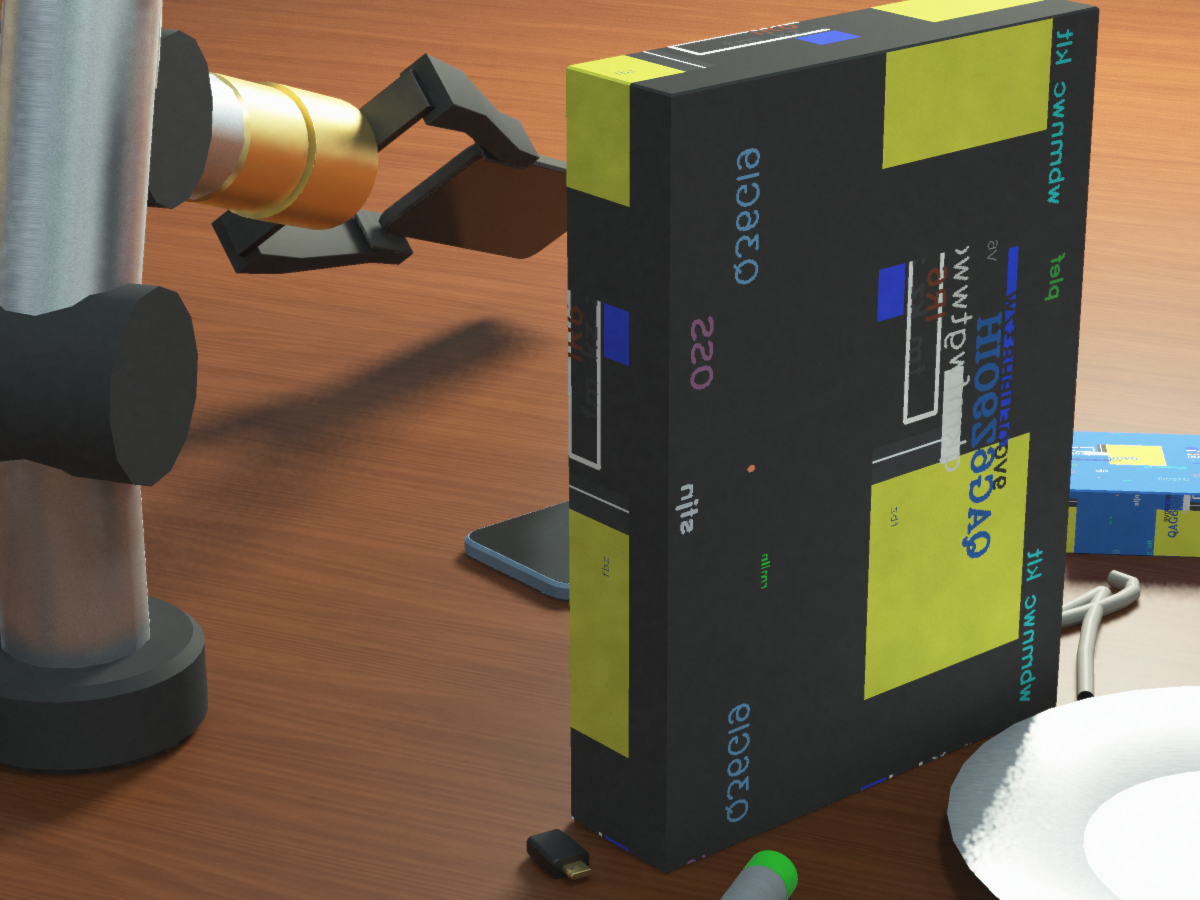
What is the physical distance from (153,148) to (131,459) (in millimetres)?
182

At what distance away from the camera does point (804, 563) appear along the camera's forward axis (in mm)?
945

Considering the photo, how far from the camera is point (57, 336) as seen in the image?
0.968 m

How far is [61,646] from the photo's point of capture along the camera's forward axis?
3.321 feet

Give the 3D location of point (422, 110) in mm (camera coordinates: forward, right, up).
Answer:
(1266, -80, 154)

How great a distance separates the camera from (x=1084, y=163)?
982 millimetres

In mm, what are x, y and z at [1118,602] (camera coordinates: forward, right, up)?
(1140, 211, -62)

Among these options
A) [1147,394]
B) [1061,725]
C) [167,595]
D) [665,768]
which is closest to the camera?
[665,768]

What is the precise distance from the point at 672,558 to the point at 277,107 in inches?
15.70

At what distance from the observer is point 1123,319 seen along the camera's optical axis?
149.9 cm

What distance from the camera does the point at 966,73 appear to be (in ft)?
3.050

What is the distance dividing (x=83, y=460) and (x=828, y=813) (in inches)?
11.38

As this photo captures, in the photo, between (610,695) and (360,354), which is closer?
(610,695)

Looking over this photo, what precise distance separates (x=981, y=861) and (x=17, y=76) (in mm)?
426

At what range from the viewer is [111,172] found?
3.207ft

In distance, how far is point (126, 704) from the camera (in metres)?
1.006

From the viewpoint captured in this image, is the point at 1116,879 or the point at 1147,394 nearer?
the point at 1116,879
